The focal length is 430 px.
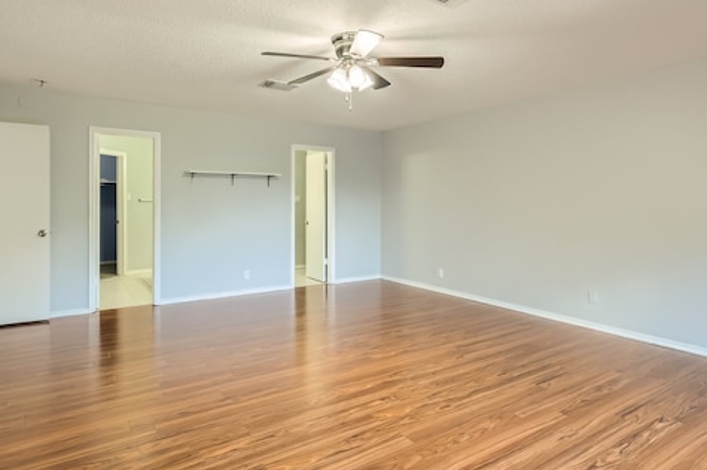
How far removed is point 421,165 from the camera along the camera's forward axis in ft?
20.7

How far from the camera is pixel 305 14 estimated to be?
2.60m

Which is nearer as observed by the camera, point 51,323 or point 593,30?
point 593,30

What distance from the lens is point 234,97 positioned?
471cm

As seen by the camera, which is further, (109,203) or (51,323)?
(109,203)

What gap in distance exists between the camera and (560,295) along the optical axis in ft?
15.4

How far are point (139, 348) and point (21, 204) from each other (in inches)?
80.8

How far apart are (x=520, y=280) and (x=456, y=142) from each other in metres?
1.95

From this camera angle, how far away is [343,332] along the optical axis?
4.24 m

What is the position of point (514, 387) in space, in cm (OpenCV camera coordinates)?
(108, 102, 303)

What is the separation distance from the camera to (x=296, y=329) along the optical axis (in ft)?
14.2

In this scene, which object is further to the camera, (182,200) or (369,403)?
(182,200)

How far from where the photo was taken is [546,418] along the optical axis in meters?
2.61

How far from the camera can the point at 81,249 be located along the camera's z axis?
4745 mm

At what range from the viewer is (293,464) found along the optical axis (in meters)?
2.13

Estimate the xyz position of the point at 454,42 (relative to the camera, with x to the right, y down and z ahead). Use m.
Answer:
(0.73, -1.39, 3.08)

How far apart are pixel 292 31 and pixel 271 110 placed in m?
2.61

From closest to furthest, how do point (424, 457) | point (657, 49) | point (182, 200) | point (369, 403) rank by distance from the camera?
point (424, 457)
point (369, 403)
point (657, 49)
point (182, 200)

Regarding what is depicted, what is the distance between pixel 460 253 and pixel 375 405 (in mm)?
3407

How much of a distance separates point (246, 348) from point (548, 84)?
380 centimetres

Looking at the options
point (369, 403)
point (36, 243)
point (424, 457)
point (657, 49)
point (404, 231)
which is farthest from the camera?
point (404, 231)

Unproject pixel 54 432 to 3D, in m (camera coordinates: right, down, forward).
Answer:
(-1.62, 1.06, 2.36)

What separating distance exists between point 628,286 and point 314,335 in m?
2.95
